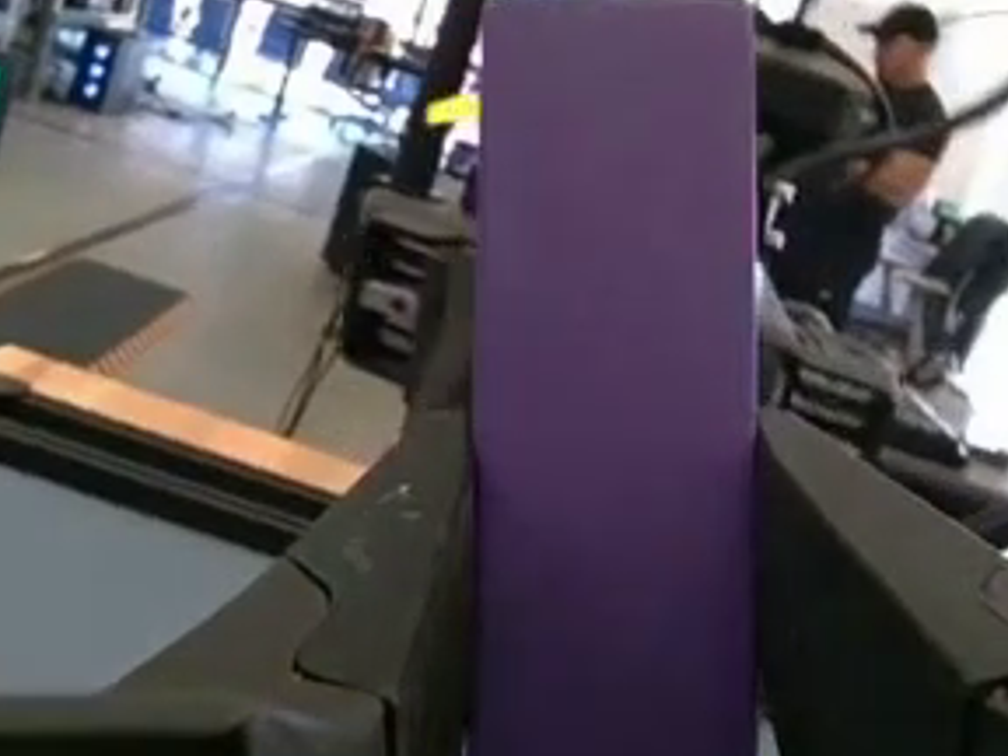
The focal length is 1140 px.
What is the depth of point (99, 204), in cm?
452.8
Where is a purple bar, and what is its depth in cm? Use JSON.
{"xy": [610, 743], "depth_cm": 10.1}
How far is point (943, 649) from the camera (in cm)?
6.3
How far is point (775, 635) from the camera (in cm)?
9.0
